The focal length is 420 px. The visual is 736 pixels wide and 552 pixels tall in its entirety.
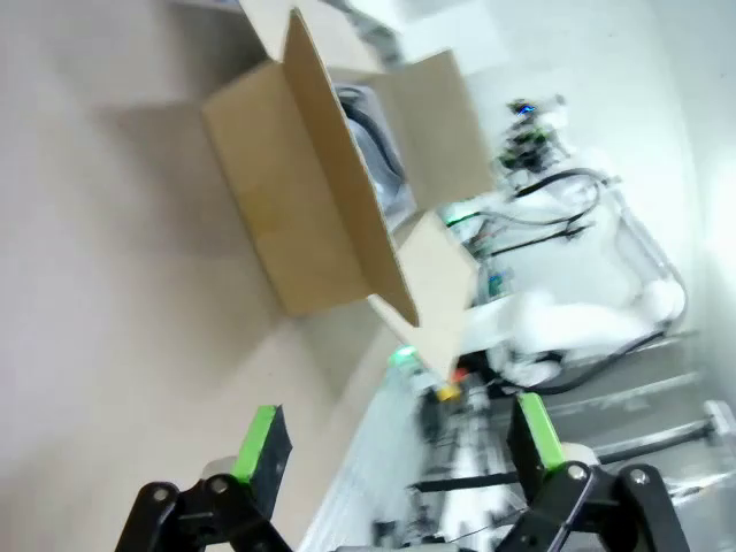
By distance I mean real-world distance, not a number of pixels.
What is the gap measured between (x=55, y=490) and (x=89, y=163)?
0.231 metres

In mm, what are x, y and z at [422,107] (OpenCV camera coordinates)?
(86, -276, 616)

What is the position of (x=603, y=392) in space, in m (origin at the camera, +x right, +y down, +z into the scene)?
(2.054, 0.964, 3.161)

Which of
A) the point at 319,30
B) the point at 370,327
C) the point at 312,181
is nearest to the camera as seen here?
the point at 312,181

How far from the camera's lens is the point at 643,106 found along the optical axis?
2.440 meters

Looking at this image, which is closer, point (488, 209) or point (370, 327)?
point (370, 327)

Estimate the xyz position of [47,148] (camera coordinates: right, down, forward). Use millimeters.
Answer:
(-228, -95, 224)

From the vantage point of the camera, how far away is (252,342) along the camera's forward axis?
1.280 ft

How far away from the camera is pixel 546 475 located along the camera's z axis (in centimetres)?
9.5

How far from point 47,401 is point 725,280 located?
3.595 meters

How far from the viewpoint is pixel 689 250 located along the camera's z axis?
2.733m

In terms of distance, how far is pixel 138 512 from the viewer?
83 mm

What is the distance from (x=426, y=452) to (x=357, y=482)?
41.6 cm

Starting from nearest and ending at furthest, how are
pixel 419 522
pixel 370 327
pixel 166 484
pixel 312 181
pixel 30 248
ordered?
pixel 166 484
pixel 30 248
pixel 312 181
pixel 370 327
pixel 419 522

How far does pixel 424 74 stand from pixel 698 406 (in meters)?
3.453

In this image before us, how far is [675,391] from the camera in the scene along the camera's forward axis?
8.924ft

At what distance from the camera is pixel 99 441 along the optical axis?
0.222 m

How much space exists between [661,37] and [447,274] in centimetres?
314.0

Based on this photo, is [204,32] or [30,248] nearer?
[30,248]

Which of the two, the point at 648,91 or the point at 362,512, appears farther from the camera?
the point at 648,91

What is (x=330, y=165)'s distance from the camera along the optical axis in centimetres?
34.2

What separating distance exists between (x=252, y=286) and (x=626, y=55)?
127.88 inches

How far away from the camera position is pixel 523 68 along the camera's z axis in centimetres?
265.8
